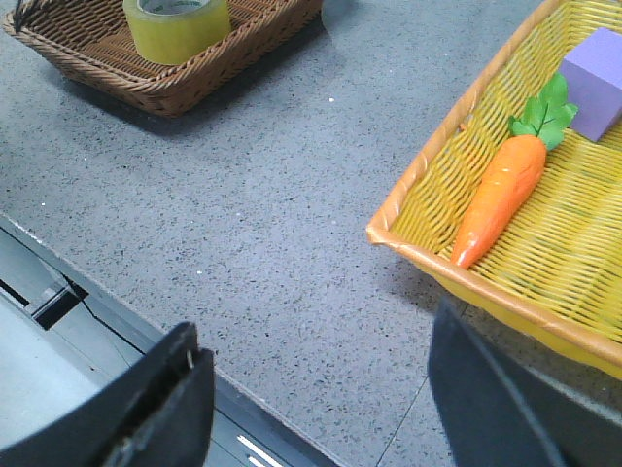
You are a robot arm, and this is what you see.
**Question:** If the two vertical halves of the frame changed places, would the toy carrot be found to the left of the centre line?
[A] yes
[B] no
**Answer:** [A]

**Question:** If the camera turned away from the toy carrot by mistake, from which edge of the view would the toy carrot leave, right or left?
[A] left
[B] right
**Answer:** [B]

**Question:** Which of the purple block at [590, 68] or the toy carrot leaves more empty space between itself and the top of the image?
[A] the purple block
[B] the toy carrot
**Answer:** [B]

